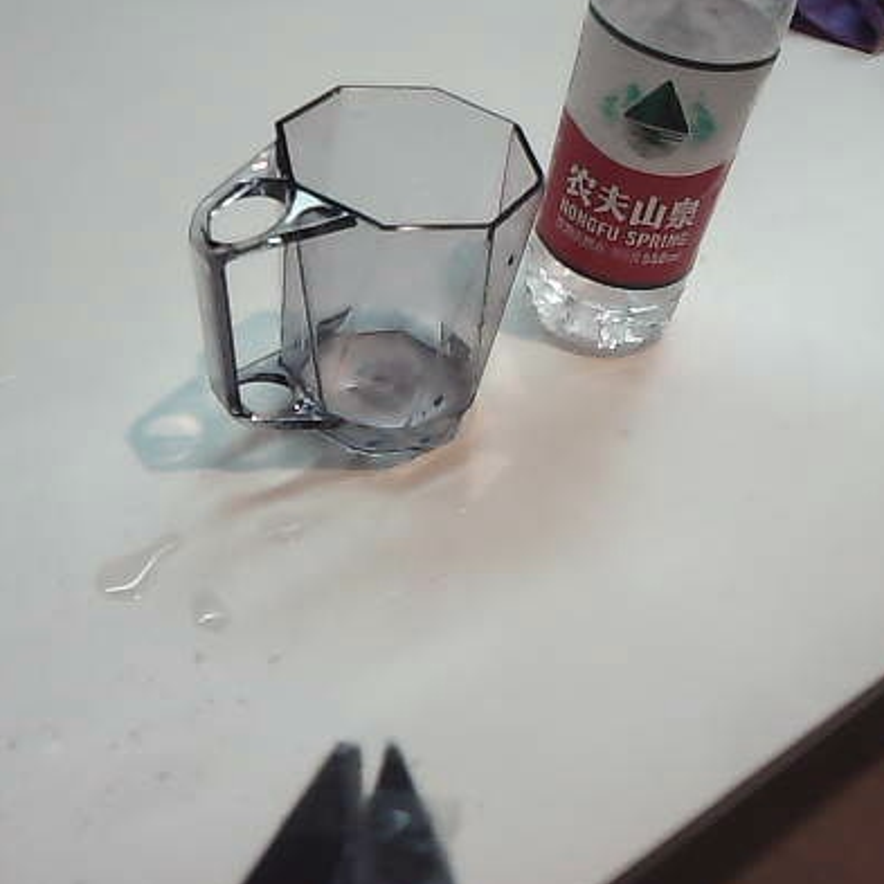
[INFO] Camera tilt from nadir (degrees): 43
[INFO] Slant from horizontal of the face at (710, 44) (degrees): 75
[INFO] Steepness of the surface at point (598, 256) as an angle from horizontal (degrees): 87
